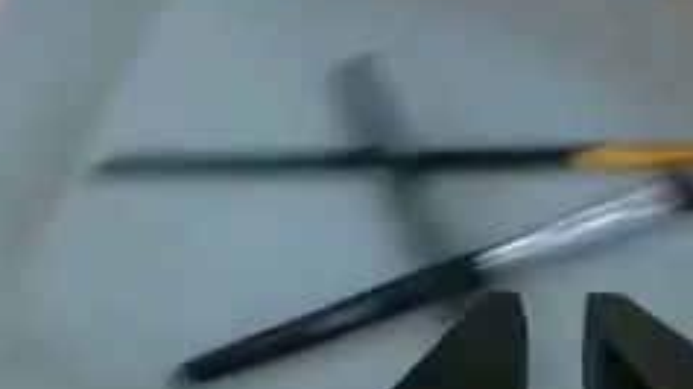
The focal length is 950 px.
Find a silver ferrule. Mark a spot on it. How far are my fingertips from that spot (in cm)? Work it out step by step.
Where the fingertips would meet: at (559, 333), depth ≈ 10.9 cm
Silver ferrule: at (644, 206), depth ≈ 21.2 cm
Forward = object depth − fingertip depth = 21.2 − 10.9 = 10.3 cm
Right of the fingertips ≈ 2.9 cm
Down from the fingertips ≈ -1.1 cm
Distance = √(forward² + right² + down²) = √(10.3² + 2.9² + (-1.1)²) = 10.8 cm
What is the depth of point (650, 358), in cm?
8.6
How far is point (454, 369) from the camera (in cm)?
8.3
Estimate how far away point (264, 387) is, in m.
0.226
